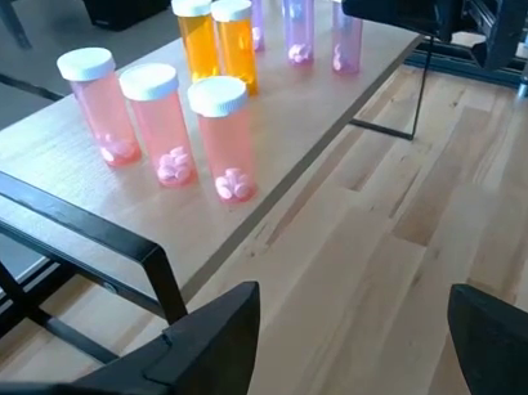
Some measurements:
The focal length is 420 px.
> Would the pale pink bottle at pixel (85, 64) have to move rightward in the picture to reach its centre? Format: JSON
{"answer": "yes"}
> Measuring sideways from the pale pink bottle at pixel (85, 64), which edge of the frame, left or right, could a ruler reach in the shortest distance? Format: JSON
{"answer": "left"}
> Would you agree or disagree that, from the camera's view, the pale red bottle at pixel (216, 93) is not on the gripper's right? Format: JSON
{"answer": "agree"}
